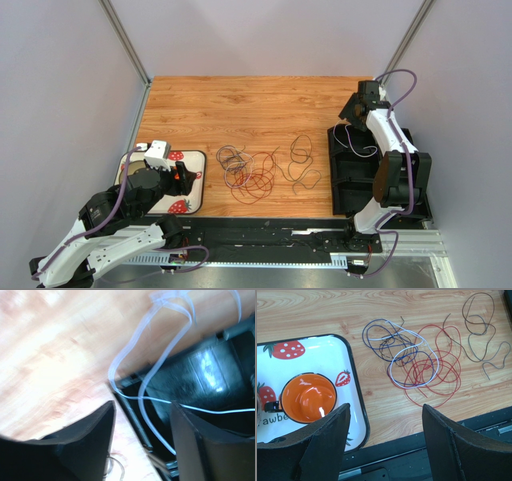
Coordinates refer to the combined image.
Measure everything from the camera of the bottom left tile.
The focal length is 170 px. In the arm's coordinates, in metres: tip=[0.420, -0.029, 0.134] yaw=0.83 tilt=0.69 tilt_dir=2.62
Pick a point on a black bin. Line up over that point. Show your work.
Black bin: at (214, 369)
Going straight down, the gripper lands at: (156, 381)
Gap right in the image ≈ 0.080 m
Gap up in the image ≈ 0.018 m
Image right, in the arm's axes = (cos(yaw), sin(yaw)) = (cos(0.83), sin(0.83)) = (0.675, 0.738)
Image up, in the arm's axes = (-sin(yaw), cos(yaw)) = (-0.738, 0.675)
Move = gap right × image right + gap up × image up = 0.080 × (0.675, 0.738) + 0.018 × (-0.738, 0.675) = (0.041, 0.071) m
Target = tip + move = (0.420, -0.029) + (0.041, 0.071) = (0.461, 0.042) m
Length of the move = √(0.041² + 0.071²) = 0.082 m
Already lined up (within 0.02 m)? 0.082 ≥ 0.02, so no
